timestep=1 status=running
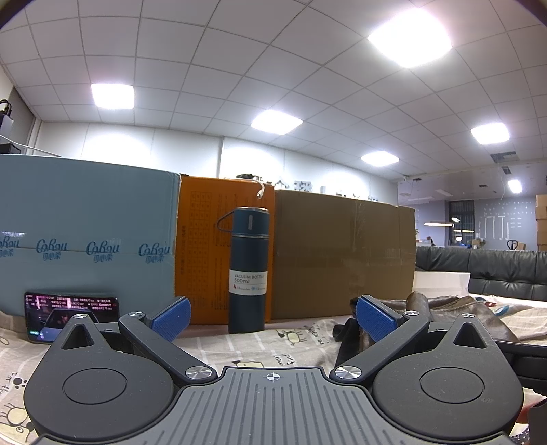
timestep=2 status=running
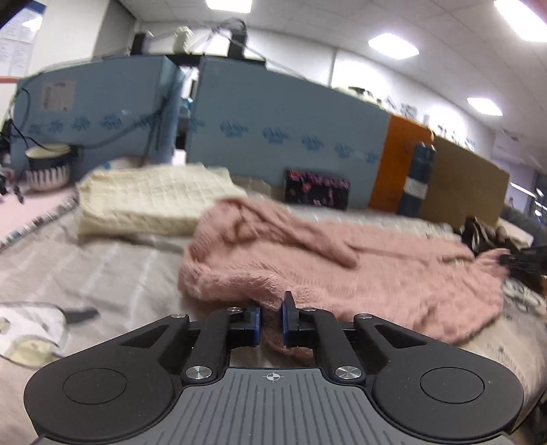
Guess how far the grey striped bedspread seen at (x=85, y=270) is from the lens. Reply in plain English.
Looking through the camera, the grey striped bedspread seen at (x=85, y=270) is about 18.2 cm away.
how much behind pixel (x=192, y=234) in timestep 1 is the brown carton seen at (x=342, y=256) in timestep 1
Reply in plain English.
The additional distance from the camera to the brown carton seen at (x=342, y=256) in timestep 1, beyond pixel (x=192, y=234) in timestep 1, is 10.0 cm.
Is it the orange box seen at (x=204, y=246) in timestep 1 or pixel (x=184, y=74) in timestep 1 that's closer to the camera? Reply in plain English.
Depth-wise, of the orange box seen at (x=204, y=246) in timestep 1 and pixel (x=184, y=74) in timestep 1, the nearer is the orange box seen at (x=204, y=246) in timestep 1.
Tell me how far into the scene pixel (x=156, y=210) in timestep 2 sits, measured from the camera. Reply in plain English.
The camera is separated from pixel (x=156, y=210) in timestep 2 by 28.2 cm.
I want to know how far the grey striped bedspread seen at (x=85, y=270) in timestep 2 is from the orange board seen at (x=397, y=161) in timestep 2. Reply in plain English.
In the real scene, the grey striped bedspread seen at (x=85, y=270) in timestep 2 and the orange board seen at (x=397, y=161) in timestep 2 are separated by 71.9 cm, point to point.
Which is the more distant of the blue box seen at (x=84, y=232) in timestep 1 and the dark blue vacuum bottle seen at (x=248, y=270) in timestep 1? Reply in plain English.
Between the blue box seen at (x=84, y=232) in timestep 1 and the dark blue vacuum bottle seen at (x=248, y=270) in timestep 1, the greater distance from the camera belongs to the dark blue vacuum bottle.
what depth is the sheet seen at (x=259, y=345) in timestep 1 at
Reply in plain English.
The estimated depth of the sheet seen at (x=259, y=345) in timestep 1 from the camera is 34.3 cm.
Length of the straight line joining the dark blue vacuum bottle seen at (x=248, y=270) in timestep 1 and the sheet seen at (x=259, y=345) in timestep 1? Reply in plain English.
The distance separating the dark blue vacuum bottle seen at (x=248, y=270) in timestep 1 and the sheet seen at (x=259, y=345) in timestep 1 is roughly 11.9 cm.
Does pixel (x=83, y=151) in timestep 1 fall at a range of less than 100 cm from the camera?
No
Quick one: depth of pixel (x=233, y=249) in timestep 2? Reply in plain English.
Pixel (x=233, y=249) in timestep 2 appears at a camera distance of 26.6 cm.
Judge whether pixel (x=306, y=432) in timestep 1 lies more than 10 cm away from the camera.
No
